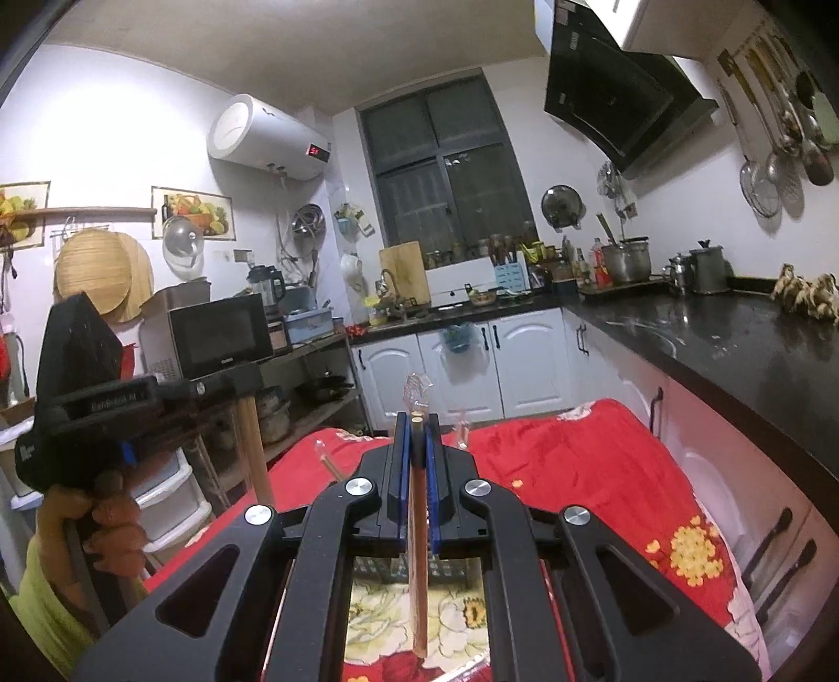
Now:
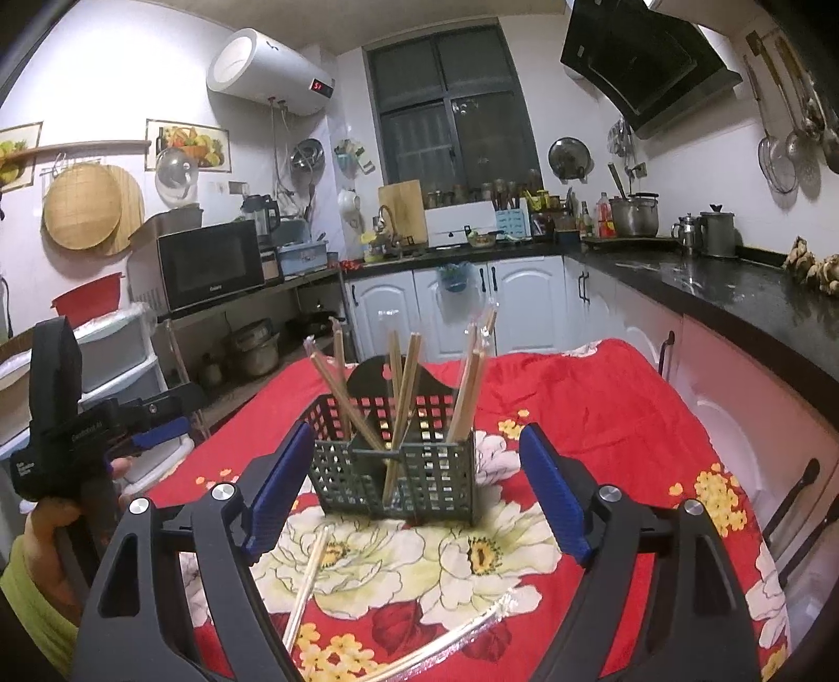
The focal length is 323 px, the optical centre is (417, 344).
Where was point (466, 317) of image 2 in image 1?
[471, 376]
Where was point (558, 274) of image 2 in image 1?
[558, 327]
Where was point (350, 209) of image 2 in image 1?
[353, 274]
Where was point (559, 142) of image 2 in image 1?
[550, 191]
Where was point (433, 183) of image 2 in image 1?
[432, 242]
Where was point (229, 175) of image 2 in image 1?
[234, 243]
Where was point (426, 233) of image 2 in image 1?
[428, 293]
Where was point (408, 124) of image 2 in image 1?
[404, 183]
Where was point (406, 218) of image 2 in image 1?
[408, 280]
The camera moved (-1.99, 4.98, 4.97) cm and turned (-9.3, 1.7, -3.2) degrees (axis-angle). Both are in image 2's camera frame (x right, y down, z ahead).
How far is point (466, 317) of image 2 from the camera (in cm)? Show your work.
Same point in image 1: (471, 376)
Lens distortion: small
With the camera's turn undone = (471, 376) rotated by (9.3, -1.7, 3.2) degrees = (461, 326)
Parallax in y = 326 - 317 = 9 px, too small to triangulate
Estimated depth: about 177.2 cm
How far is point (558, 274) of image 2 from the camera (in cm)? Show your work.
Same point in image 1: (558, 327)
Lens distortion: too large to triangulate
Estimated depth: about 154.3 cm
